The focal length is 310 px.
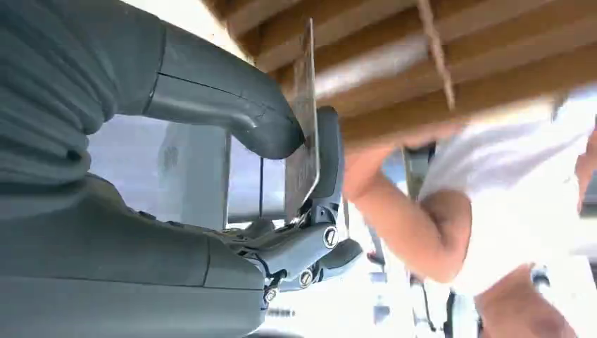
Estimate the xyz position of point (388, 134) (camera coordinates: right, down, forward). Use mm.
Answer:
(62, -25, 211)

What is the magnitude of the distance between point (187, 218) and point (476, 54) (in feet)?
3.98

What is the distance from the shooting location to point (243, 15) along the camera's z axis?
6.56 inches

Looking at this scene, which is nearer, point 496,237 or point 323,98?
point 323,98

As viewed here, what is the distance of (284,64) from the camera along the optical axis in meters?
0.19

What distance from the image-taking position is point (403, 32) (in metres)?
0.17

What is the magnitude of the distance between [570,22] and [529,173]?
0.58 m

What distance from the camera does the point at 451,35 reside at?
16.0cm

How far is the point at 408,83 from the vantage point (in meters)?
0.18

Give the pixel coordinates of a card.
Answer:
(304, 134)

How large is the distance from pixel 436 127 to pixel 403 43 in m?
0.06

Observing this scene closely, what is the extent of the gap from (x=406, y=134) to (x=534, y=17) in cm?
8.9

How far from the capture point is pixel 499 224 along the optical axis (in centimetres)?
63.0

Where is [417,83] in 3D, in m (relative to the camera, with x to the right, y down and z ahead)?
(0.071, -0.053, 0.182)

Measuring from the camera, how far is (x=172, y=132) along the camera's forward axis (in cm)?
135.9

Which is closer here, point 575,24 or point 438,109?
point 575,24

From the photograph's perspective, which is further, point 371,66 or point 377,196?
point 377,196

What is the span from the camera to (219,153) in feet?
4.63
